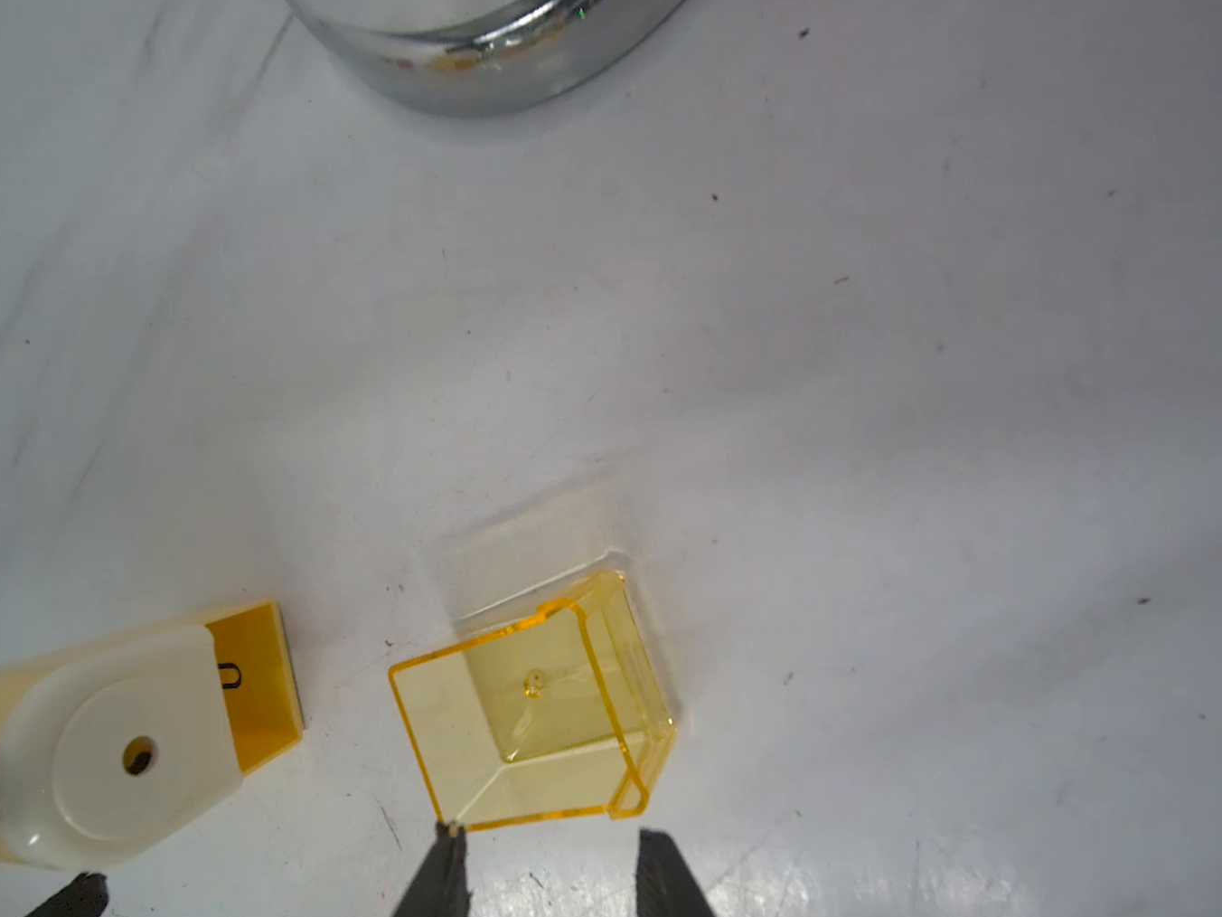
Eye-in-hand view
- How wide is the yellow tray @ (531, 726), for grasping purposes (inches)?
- Just about 2.2 in.
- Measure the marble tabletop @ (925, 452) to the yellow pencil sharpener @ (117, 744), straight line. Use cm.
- I'd say 19.6 cm.
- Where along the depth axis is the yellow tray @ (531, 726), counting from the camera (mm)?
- It's 178 mm away.
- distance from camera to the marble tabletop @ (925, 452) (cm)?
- It's about 13.4 cm away.
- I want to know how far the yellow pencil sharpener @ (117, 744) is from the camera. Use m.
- Estimated at 0.144 m.
